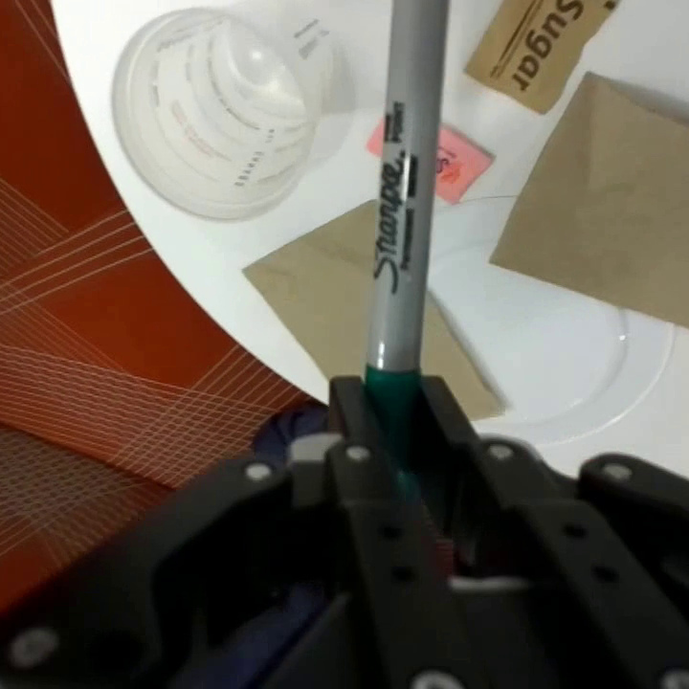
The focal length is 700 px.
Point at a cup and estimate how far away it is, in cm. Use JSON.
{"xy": [213, 125], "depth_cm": 36.8}
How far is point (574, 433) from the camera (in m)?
0.473
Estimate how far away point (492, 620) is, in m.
0.090
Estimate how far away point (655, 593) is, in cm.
8.6
